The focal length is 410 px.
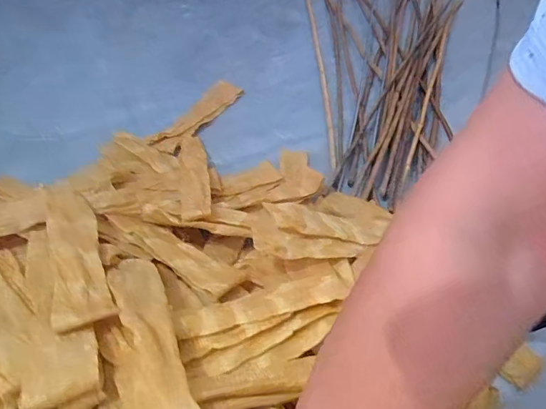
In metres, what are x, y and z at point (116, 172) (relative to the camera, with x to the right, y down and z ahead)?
(-0.374, -0.076, 0.968)

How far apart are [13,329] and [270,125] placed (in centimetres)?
91.1

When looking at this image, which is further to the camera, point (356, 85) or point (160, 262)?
point (356, 85)

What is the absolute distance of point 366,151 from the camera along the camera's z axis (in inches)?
44.77

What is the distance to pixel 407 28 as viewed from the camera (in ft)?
5.251

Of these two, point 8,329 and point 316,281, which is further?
point 316,281

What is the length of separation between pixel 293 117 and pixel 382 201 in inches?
17.00

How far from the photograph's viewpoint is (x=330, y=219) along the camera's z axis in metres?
0.843

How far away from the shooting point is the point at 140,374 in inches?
18.97

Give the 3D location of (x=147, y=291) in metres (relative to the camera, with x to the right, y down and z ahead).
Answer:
(-0.193, 0.134, 0.628)

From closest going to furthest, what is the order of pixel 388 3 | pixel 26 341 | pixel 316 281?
pixel 26 341 → pixel 316 281 → pixel 388 3

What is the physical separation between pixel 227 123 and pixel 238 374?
83.4cm

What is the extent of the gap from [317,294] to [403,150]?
0.678 m

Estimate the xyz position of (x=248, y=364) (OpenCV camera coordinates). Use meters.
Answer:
(-0.033, 0.216, 0.553)

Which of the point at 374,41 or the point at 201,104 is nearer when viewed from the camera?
the point at 201,104

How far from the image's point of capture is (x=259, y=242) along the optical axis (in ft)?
2.280

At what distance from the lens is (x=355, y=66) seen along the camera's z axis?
4.690ft

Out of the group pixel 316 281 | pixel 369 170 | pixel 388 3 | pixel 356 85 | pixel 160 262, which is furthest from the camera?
pixel 388 3

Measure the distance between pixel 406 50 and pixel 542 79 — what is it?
1.424 meters

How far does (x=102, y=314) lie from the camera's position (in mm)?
553

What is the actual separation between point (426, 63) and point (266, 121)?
1.977 feet

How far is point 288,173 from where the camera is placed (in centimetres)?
107.3

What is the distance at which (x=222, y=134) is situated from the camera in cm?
118.8
